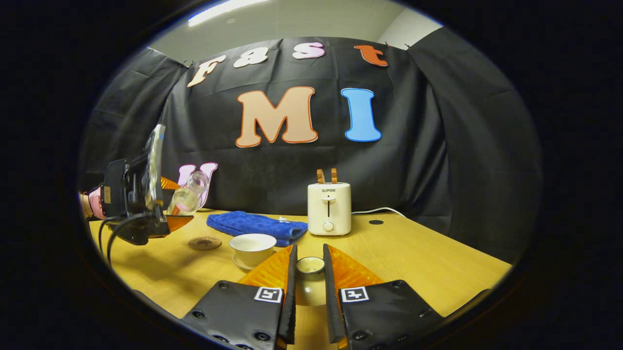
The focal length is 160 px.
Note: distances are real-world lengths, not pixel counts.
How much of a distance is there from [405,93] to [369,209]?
2.279 ft

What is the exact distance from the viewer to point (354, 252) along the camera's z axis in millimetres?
310

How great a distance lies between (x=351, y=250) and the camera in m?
0.322

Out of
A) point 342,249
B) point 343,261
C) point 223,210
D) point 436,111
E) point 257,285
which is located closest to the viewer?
point 257,285

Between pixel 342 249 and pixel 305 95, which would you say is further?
pixel 305 95

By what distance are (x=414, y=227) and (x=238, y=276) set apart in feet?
1.636

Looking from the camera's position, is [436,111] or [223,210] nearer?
[436,111]

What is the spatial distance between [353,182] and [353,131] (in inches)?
9.95

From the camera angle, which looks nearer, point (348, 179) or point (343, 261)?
point (343, 261)

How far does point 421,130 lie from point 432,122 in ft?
0.254

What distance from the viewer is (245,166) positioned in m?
0.700

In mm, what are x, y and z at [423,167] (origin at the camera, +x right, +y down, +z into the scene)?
(484, -58, 555)

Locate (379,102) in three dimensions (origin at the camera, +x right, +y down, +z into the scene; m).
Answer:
(0.329, -0.426, 0.627)

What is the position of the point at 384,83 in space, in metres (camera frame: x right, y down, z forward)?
(0.389, -0.587, 0.627)

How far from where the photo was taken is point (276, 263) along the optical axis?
10.8cm

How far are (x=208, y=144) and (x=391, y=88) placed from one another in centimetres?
104.9

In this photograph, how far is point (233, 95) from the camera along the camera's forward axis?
67.0 centimetres

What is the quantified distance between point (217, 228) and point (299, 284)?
0.458 metres

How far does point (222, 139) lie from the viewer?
0.693 meters

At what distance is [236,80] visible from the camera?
66.9 centimetres

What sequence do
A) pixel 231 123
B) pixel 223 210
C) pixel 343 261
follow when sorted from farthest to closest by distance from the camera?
pixel 223 210, pixel 231 123, pixel 343 261

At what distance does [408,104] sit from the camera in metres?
0.572

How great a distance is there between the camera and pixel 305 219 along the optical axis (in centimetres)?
64.1
